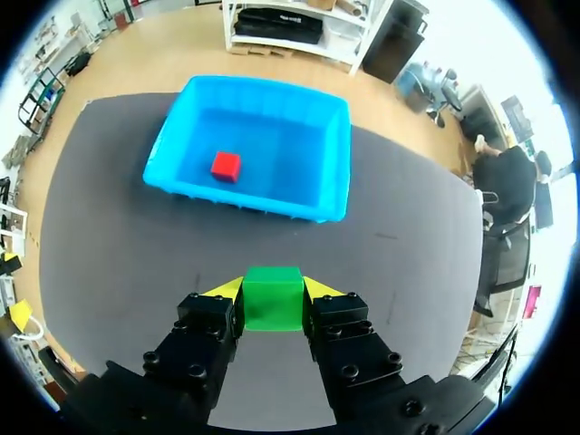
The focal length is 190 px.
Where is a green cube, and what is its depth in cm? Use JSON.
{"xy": [273, 290], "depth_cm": 9.5}
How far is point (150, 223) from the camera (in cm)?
23.7
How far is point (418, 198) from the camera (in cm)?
28.7
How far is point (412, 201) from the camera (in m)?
0.283
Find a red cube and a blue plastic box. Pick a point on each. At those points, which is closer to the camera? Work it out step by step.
Red cube: pixel (227, 165), depth ~ 22.6 cm
Blue plastic box: pixel (288, 130), depth ~ 27.9 cm
Compare the depths: 22.6 < 27.9
Answer: red cube
